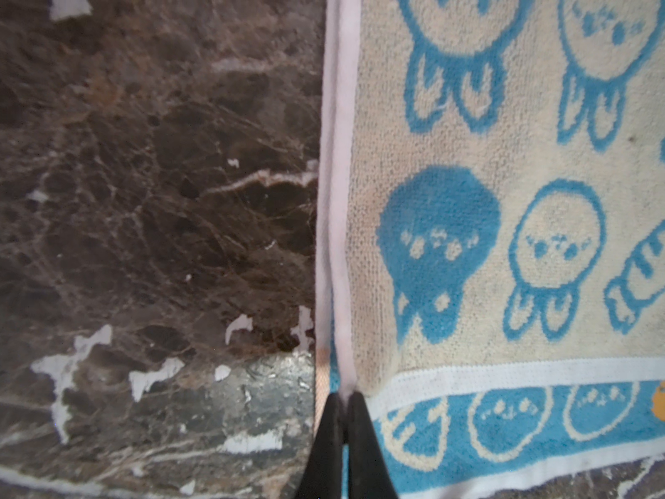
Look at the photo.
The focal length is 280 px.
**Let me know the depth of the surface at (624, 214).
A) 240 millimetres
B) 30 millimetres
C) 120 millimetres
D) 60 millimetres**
C

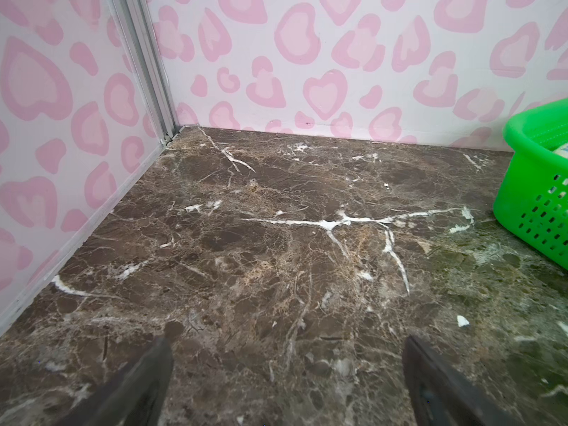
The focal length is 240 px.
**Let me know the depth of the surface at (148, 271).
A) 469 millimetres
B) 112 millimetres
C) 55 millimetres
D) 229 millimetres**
D

